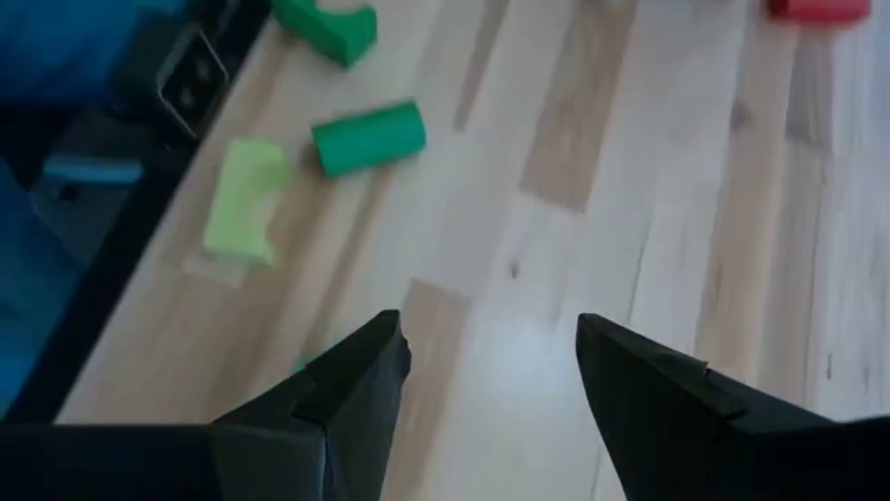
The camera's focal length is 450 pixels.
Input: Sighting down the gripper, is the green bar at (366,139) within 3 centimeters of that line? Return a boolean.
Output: false
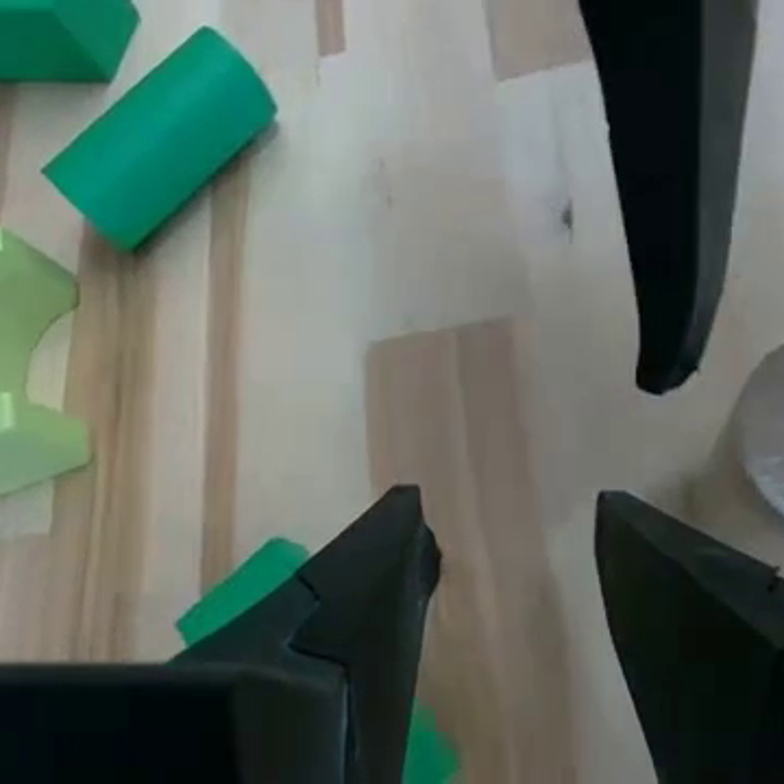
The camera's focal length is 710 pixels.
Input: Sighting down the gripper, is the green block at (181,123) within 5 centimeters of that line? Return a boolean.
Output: false
